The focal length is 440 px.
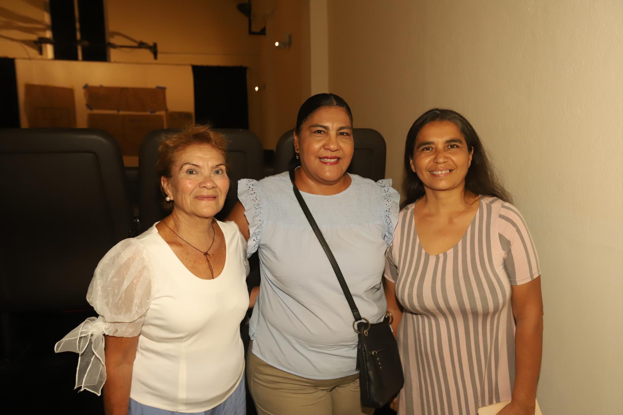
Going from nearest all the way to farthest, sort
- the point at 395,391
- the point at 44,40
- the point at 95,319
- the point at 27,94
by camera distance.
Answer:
the point at 95,319 → the point at 395,391 → the point at 27,94 → the point at 44,40

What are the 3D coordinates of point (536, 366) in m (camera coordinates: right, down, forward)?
(0.71, 0.51, 1.39)

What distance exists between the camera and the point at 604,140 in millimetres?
1207

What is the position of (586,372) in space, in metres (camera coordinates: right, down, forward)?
(0.85, 0.51, 1.35)

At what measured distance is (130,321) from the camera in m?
1.23

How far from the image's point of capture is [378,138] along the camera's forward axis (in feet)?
6.61

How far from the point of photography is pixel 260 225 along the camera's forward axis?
1.52 metres

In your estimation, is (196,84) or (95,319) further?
(196,84)

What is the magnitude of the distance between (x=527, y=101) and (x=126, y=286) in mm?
1415

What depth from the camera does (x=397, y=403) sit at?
1.72 metres

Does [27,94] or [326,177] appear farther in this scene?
[27,94]

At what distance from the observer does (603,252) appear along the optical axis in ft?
4.09

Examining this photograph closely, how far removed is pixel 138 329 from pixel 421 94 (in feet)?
5.93

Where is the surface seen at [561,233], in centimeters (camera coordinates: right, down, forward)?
(81, 8, 142)

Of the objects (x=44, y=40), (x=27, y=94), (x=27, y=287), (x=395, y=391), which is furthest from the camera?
(x=44, y=40)

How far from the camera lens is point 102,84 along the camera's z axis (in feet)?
22.4

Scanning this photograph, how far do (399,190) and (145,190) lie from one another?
4.89 feet

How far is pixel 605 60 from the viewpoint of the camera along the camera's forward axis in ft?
3.90

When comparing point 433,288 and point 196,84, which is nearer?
point 433,288

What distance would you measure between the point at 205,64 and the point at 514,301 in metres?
7.69

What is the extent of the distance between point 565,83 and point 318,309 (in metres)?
1.05

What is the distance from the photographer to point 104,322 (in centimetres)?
125

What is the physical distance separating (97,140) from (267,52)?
5.87 m
